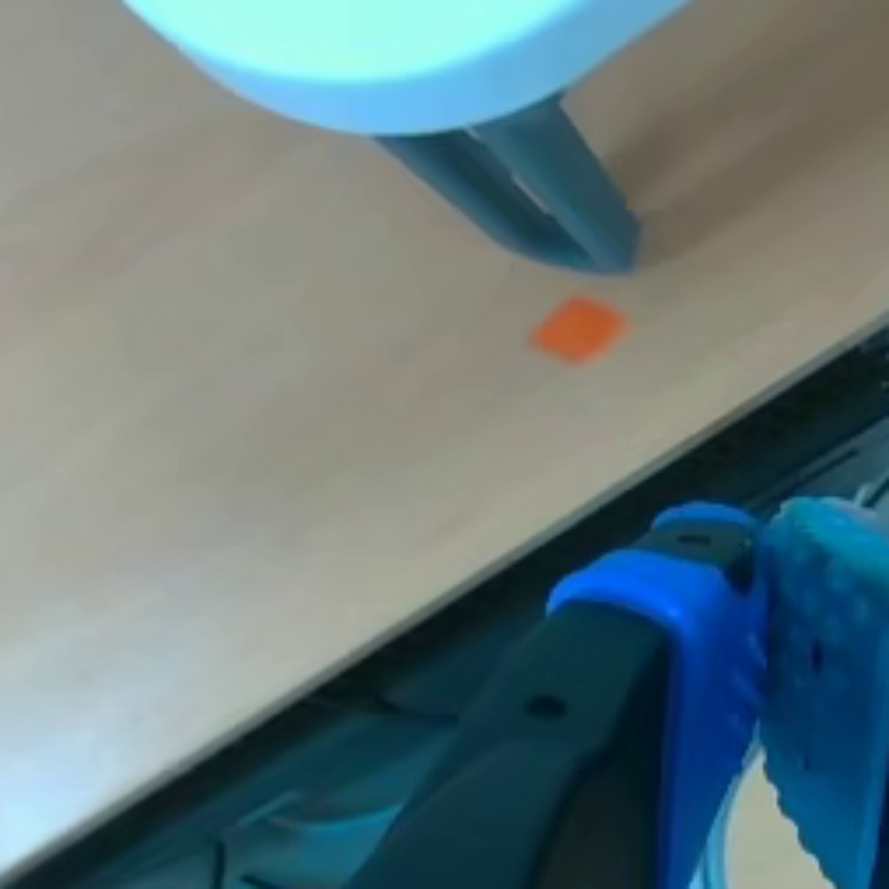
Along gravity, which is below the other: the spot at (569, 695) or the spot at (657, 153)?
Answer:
It's the spot at (657, 153).
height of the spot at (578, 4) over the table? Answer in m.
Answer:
Its height is 0.224 m.
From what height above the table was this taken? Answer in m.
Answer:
The camera is at 0.427 m.
